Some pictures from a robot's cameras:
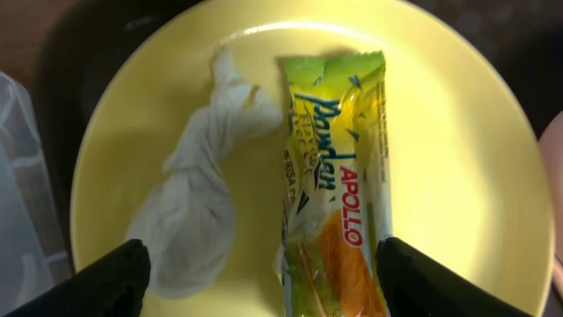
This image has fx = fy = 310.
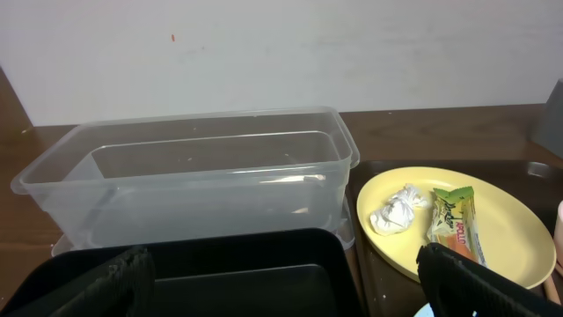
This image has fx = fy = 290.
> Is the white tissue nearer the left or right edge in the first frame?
left
